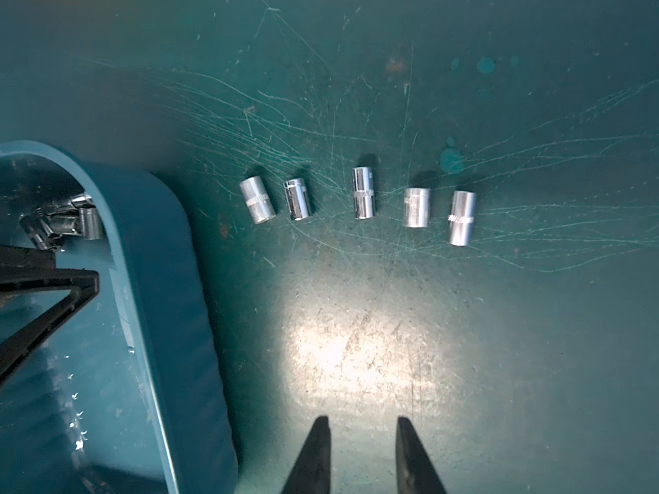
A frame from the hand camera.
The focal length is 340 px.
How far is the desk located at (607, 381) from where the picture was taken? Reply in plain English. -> The desk located at (607, 381) appears at a camera distance of 166 millimeters.
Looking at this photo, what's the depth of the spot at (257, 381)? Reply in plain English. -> The spot at (257, 381) sits 223 millimeters from the camera.
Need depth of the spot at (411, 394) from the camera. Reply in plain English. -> The camera sees the spot at (411, 394) at a depth of 195 millimeters.
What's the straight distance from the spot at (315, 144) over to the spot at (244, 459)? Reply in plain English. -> The actual distance between the spot at (315, 144) and the spot at (244, 459) is close to 199 millimeters.
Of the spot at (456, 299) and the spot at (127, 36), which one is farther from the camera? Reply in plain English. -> When the spot at (127, 36) and the spot at (456, 299) are compared by camera distance, the farther is the spot at (127, 36).
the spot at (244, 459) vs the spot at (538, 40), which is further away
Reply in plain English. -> Between the spot at (244, 459) and the spot at (538, 40), the more distant from the lens is the spot at (244, 459).
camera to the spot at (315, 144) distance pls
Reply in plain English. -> From the viewpoint of this photo, the spot at (315, 144) is 194 millimeters away.
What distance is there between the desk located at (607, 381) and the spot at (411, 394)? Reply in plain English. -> A straight line from the desk located at (607, 381) to the spot at (411, 394) would be 101 millimeters long.
